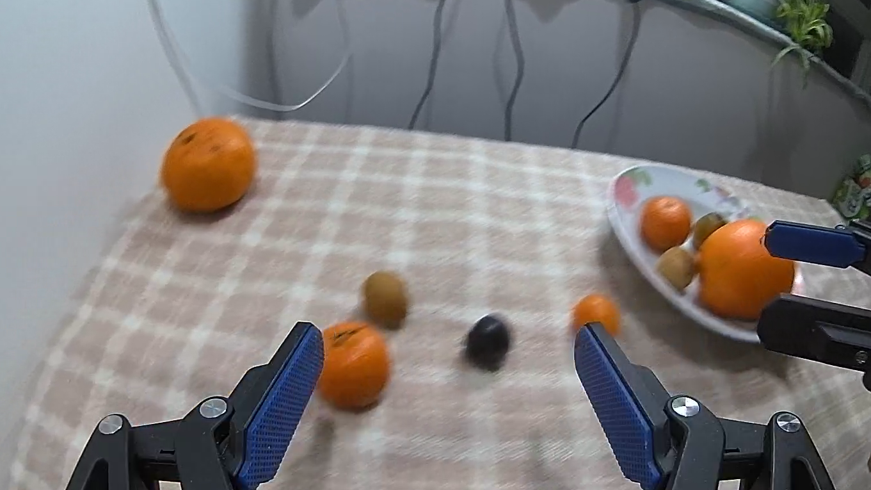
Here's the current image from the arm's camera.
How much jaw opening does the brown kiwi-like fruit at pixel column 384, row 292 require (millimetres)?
roughly 22 millimetres

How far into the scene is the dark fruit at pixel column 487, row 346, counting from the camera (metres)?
roughly 0.176 metres

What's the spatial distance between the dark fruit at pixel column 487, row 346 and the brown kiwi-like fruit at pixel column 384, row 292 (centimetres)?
roughly 5.6 centimetres

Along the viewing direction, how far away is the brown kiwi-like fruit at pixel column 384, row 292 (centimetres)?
roughly 18.9 centimetres

